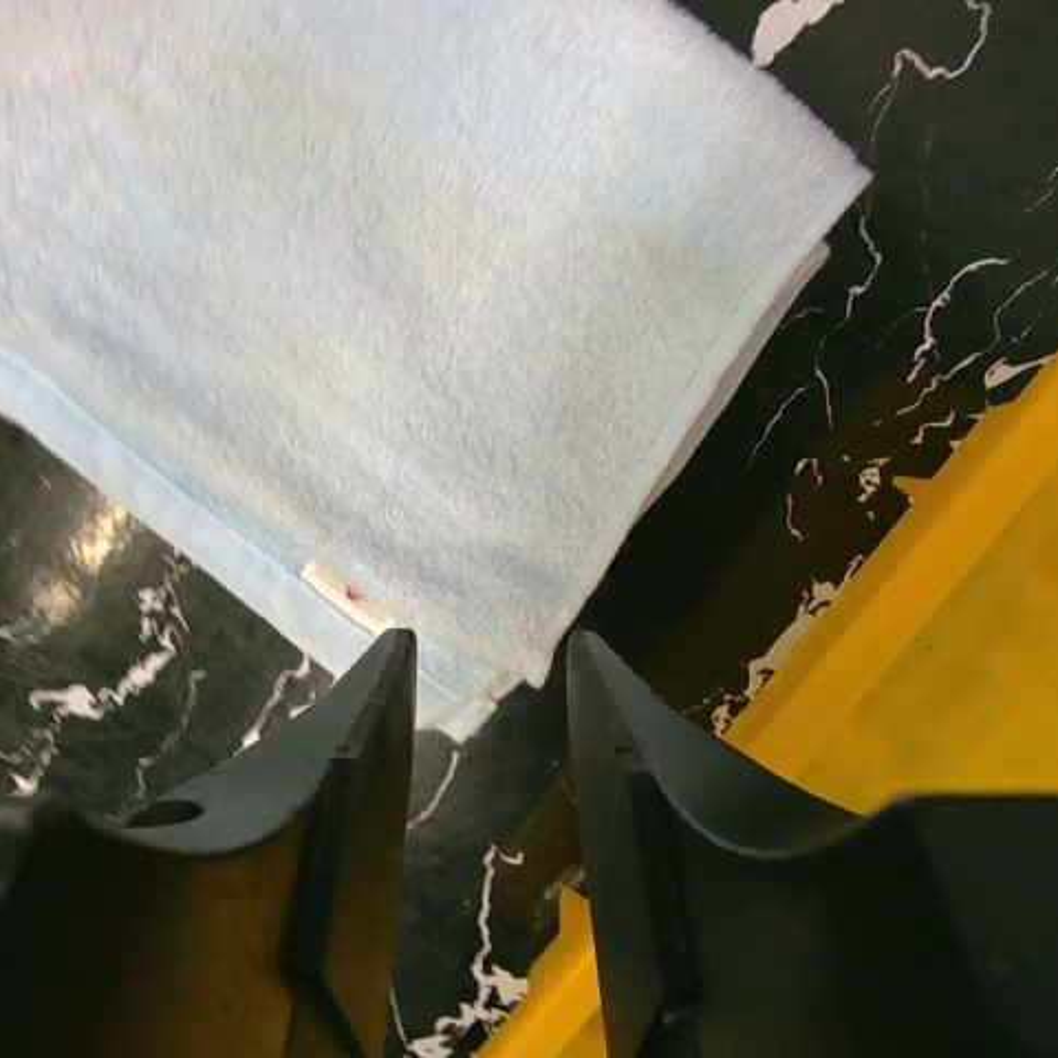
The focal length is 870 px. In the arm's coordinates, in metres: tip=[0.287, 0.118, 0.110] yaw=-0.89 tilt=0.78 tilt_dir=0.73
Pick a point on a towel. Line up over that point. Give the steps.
Towel: at (382, 292)
Going straight down, the gripper lands at: (507, 587)
Offset right in the picture: about -0.033 m
Offset up in the picture: about 0.078 m
Picture right, in the arm's axes = (cos(yaw), sin(yaw)) = (cos(-0.89), sin(-0.89)) = (0.629, -0.777)
Picture up, in the arm's axes = (-sin(yaw), cos(yaw)) = (0.777, 0.629)
Move = offset right * picture right + offset up * picture up = -0.033 * (0.629, -0.777) + 0.078 * (0.777, 0.629) = (0.040, 0.075) m
New position = tip + move = (0.287, 0.118) + (0.040, 0.075) = (0.327, 0.193) m
Distance to move = sqrt(0.040^2 + 0.075^2) = 0.085 m
Lined up before moving (within 0.02 m)? 0.085 >= 0.02, so no
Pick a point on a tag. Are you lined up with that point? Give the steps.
Tag: at (338, 594)
Going straight down, the gripper lands at: (507, 587)
Offset right in the picture: about -0.047 m
Offset up in the picture: about -0.003 m
Picture right, in the arm's axes = (cos(yaw), sin(yaw)) = (cos(-0.89), sin(-0.89)) = (0.629, -0.777)
Picture up, in the arm's axes = (-sin(yaw), cos(yaw)) = (0.777, 0.629)
Move = offset right * picture right + offset up * picture up = -0.047 * (0.629, -0.777) + (-0.003) * (0.777, 0.629) = (-0.032, 0.035) m
New position = tip + move = (0.287, 0.118) + (-0.032, 0.035) = (0.255, 0.153) m
Distance to move = sqrt((-0.032)^2 + 0.035^2) = 0.047 m
Lined up (within 0.02 m)? 0.047 >= 0.02, so no
